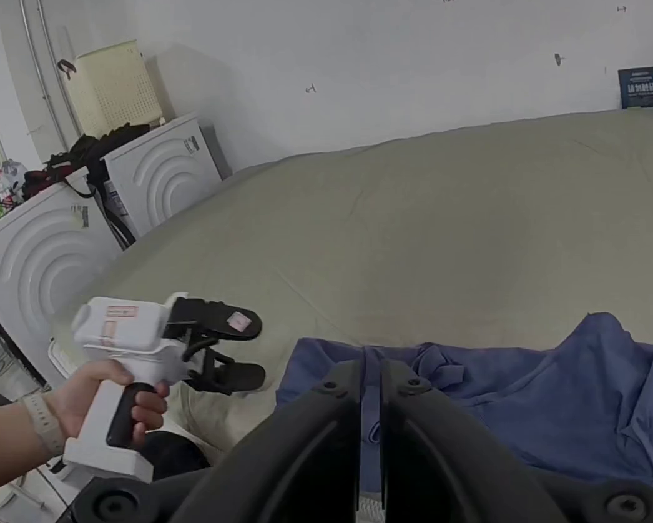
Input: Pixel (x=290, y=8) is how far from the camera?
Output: around 1.184 m
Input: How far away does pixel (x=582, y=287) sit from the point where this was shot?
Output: around 0.380 m
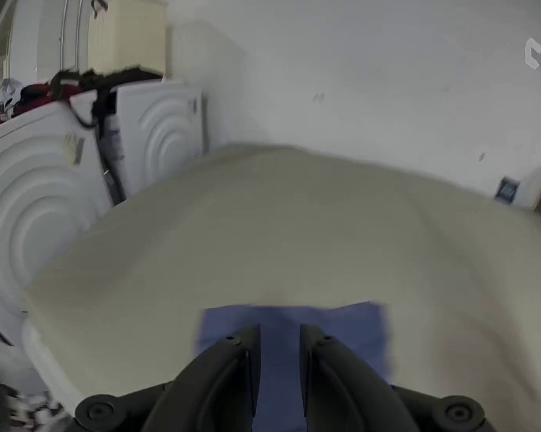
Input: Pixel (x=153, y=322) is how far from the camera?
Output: around 0.276 m
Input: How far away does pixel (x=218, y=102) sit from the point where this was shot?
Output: around 1.138 m
